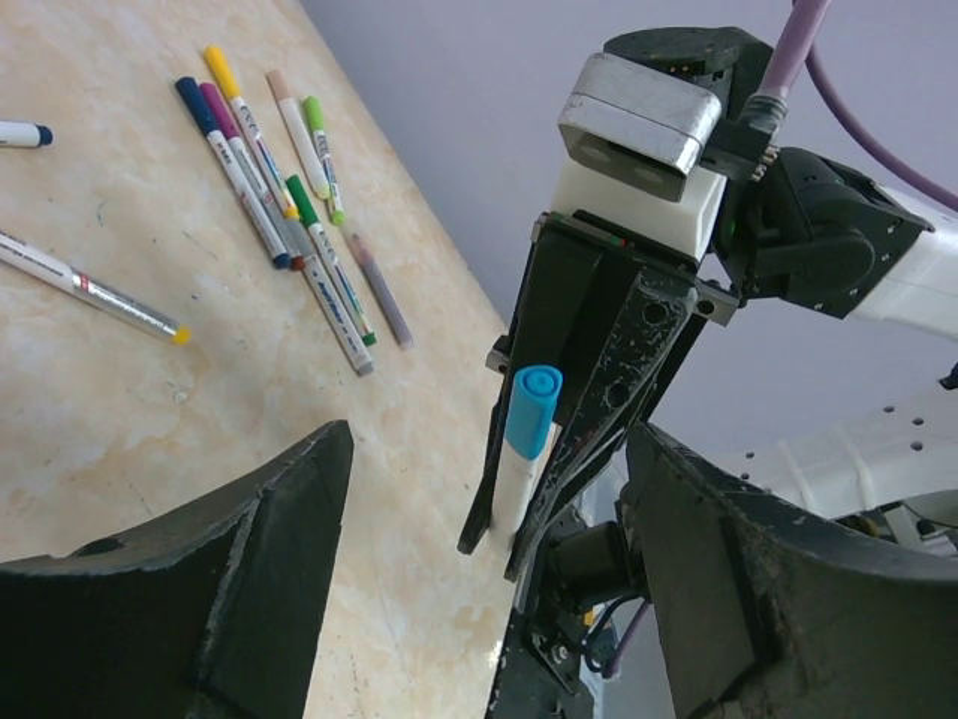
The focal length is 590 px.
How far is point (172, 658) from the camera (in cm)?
6.6
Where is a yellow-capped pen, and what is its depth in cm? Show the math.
Position in the image: (214, 56)
Edge pixels: (209, 46), (295, 218)
Size in the image = √((295 − 209)² + (218 − 46)²) = 192 px
Actual size ≈ 14.3 cm
Distance from the camera = focal length × actual size ÷ size in the image = 590 × 14.3 ÷ 192 = 43.9 cm
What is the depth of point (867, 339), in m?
0.692
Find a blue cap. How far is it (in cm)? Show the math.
Position in the image: (536, 385)
Edge pixels: (508, 405), (552, 416)
Size in the image = √((552 − 508)² + (416 − 405)²) = 45 px
Actual size ≈ 1.2 cm
Distance from the camera = focal length × actual size ÷ size in the image = 590 × 1.2 ÷ 45 = 15.7 cm
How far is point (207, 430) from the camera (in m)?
0.285
